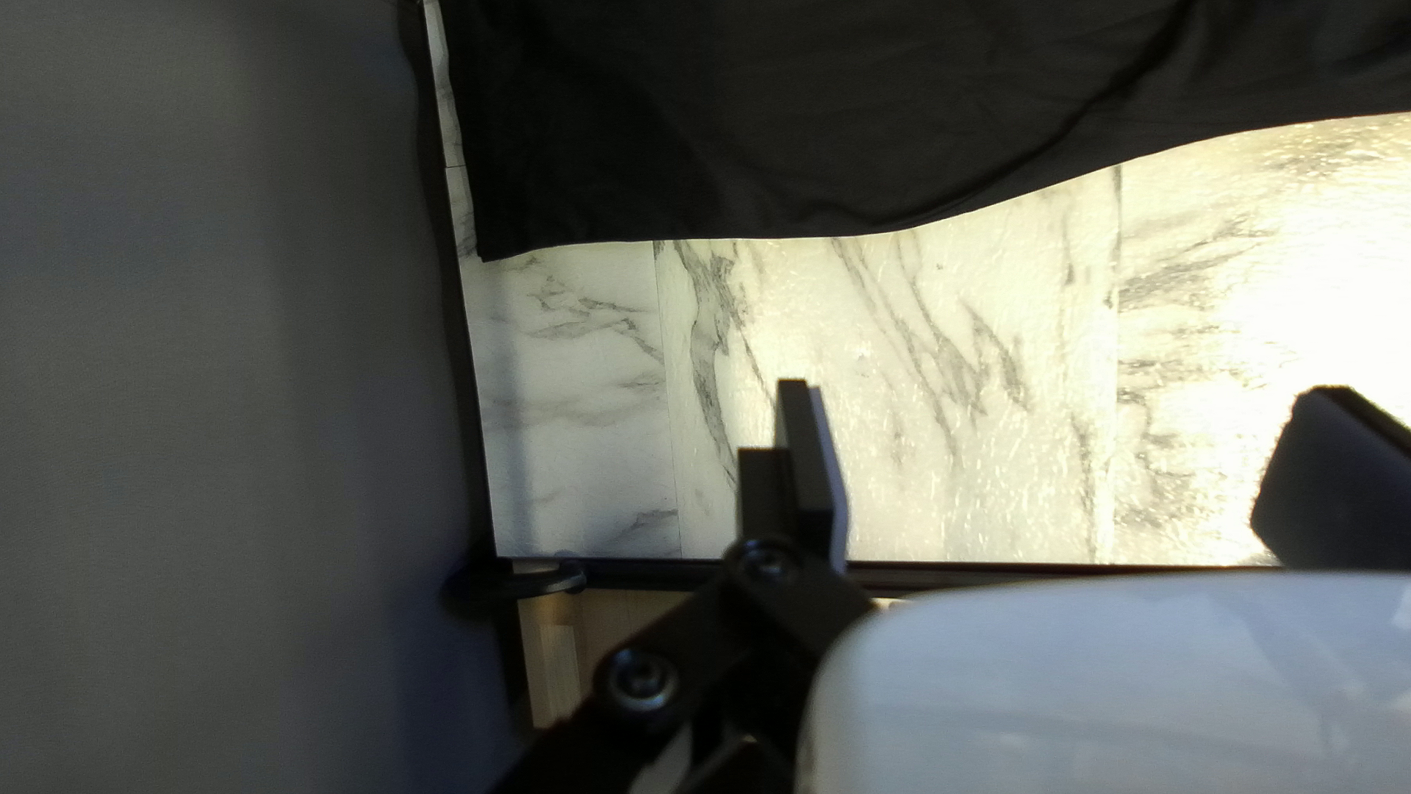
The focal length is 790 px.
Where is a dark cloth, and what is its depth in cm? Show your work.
Location: (673, 120)
Edge pixels: (462, 129), (1247, 129)
Size in pixels = 1247 - 462 = 785 px
Physical size: about 51.3 cm
Depth = focal length * physical size / size in pixels = 790 * 51.3 / 785 = 51.6 cm
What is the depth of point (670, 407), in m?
0.592
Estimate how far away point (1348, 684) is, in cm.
6.7
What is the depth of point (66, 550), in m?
0.358
